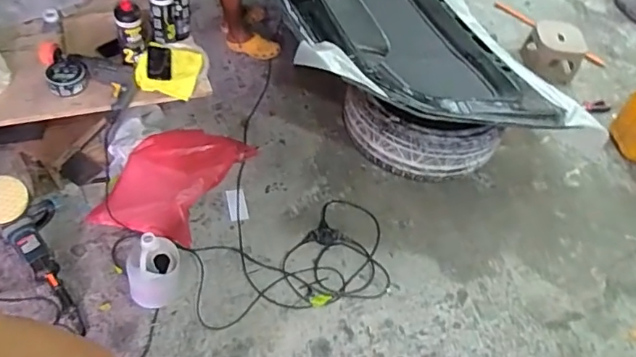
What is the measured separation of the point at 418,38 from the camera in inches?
84.15

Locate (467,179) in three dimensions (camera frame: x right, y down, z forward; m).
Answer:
(0.587, 0.002, 2.063)

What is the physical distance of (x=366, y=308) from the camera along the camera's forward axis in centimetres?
165.1

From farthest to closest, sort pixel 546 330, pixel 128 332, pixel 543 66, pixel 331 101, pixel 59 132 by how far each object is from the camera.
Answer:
pixel 543 66 → pixel 331 101 → pixel 59 132 → pixel 546 330 → pixel 128 332

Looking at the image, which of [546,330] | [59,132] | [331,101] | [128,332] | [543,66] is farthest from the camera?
[543,66]

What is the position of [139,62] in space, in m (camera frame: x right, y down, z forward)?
(-0.579, -0.377, 1.633)

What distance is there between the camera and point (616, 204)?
6.759 ft

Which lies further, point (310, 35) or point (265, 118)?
point (265, 118)

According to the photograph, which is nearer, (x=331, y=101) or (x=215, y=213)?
(x=215, y=213)

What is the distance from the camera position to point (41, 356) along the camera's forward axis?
0.33 metres

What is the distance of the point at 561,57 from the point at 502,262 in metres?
1.18

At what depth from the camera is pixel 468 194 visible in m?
2.02

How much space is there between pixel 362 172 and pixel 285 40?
85.6cm

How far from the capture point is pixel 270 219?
1832mm

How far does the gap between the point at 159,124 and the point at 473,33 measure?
54.82 inches

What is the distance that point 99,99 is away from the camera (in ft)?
5.20

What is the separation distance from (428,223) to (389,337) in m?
0.47

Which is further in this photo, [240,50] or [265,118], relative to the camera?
[240,50]

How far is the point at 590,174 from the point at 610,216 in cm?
20.4

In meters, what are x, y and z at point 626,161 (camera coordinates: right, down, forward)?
(1.275, -0.073, 2.204)

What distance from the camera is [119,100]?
1584 millimetres

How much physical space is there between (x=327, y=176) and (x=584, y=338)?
1.00 metres

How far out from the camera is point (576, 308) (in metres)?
1.74
